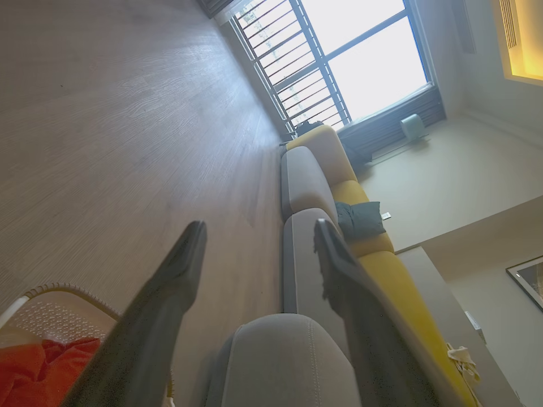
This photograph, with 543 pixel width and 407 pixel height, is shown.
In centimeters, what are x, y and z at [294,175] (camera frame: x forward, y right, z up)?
(234.2, 19.5, 23.6)

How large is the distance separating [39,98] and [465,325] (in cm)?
224.7

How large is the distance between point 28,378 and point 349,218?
2.114 meters

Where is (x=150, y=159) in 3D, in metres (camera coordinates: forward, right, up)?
(0.944, -0.418, 0.151)

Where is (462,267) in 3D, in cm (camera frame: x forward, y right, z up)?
(223.4, 154.1, -51.9)

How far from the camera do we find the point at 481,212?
222.8 centimetres

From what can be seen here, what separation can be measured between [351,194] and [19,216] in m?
2.530

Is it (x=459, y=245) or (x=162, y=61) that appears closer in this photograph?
(x=162, y=61)

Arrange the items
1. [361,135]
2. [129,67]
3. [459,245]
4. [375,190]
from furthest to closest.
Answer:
1. [361,135]
2. [375,190]
3. [459,245]
4. [129,67]

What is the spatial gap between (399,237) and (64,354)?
8.165 feet

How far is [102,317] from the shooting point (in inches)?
17.34

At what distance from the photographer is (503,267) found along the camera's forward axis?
2.074 metres

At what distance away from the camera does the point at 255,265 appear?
4.469ft

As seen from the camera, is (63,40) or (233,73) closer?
(63,40)

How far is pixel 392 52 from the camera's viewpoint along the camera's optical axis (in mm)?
3260

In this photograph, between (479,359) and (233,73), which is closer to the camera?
(479,359)

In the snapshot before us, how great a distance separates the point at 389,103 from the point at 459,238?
2045 mm

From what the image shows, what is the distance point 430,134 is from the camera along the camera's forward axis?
11.262 feet

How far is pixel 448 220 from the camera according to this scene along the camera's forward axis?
2.328 meters

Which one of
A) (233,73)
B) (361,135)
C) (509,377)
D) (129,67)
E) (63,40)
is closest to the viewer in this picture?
(63,40)

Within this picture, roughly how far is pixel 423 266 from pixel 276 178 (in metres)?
1.357

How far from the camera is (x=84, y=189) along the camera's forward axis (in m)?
0.662

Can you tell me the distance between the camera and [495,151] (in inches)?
104.35
